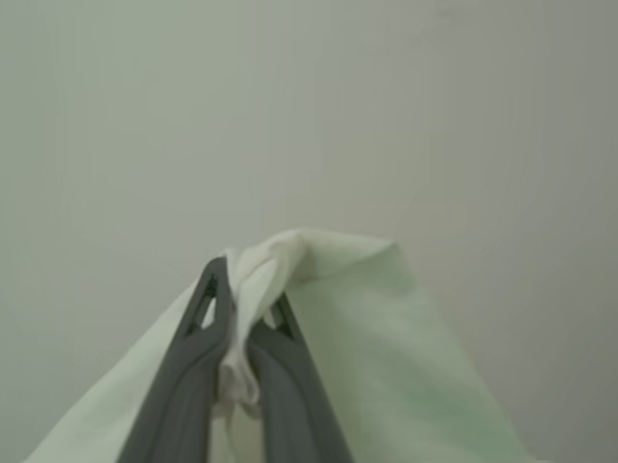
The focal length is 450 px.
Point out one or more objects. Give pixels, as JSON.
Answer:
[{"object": "white sleeve", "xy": [419, 370]}]

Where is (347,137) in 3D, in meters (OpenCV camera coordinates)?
(0.031, -0.078, 0.372)

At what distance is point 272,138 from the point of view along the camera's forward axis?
1.224ft

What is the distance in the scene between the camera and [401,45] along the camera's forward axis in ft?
1.173

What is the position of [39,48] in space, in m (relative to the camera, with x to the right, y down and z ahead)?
(-0.239, -0.164, 0.359)

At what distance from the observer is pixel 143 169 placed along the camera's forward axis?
38.1 centimetres

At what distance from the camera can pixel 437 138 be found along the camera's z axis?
14.58 inches

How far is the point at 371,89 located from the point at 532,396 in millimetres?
290

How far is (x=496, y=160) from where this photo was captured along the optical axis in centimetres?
37.3

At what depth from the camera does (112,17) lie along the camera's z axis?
35.4cm

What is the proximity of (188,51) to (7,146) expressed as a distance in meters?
0.194

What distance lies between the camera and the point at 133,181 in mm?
383

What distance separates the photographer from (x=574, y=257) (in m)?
0.387

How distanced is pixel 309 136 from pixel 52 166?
0.237 meters

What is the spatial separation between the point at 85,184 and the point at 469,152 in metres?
0.332

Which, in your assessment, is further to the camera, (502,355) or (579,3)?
(502,355)

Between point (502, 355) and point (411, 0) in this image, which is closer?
point (411, 0)
